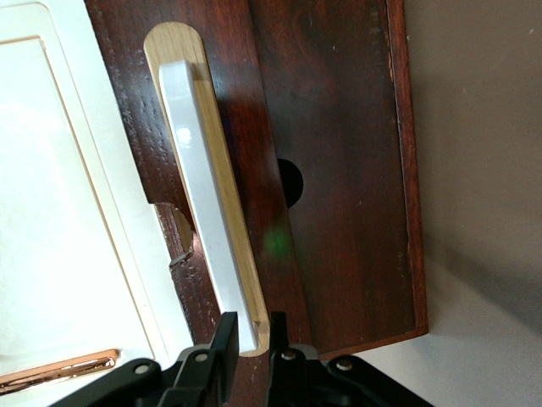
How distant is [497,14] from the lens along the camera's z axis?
15.8 cm

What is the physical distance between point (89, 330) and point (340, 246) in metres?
0.228

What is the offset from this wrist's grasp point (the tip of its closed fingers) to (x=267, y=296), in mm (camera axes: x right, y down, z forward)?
(7, 14, 86)

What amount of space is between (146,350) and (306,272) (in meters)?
0.160

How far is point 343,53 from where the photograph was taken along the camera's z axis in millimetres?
232

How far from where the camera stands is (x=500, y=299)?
0.658 feet

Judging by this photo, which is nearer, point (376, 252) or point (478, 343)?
point (478, 343)

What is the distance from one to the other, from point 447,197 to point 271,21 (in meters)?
0.173

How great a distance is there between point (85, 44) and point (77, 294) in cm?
19.3

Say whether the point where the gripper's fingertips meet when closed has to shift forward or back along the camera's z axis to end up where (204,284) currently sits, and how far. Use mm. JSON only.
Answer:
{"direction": "forward", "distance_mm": 49}

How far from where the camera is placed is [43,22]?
214 mm

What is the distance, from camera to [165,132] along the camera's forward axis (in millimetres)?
210

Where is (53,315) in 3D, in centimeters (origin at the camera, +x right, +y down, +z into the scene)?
(-18.6, 9.0, 27.6)

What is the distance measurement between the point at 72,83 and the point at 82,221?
10.1 cm

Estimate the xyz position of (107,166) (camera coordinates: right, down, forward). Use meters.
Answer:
(-0.123, -0.031, 0.244)

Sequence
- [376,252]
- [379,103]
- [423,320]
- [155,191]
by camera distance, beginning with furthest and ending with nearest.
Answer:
[423,320], [376,252], [379,103], [155,191]

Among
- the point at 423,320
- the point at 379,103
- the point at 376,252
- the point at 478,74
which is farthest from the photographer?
the point at 423,320

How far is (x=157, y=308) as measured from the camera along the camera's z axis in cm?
28.1

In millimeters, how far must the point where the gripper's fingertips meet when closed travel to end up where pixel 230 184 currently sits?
66

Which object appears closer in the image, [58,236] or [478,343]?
[478,343]

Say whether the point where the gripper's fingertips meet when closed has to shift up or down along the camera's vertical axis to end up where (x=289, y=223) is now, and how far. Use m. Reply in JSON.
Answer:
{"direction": "up", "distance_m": 0.042}

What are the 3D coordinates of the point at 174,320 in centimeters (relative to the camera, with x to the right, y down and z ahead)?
(-8.6, 9.8, 28.6)

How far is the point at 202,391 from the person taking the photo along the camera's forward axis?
0.293 feet

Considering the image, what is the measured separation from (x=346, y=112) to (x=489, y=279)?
0.147 metres

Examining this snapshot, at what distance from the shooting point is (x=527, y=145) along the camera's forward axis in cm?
15.7

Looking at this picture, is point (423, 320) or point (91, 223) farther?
point (423, 320)

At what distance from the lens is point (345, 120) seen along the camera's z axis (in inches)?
9.66
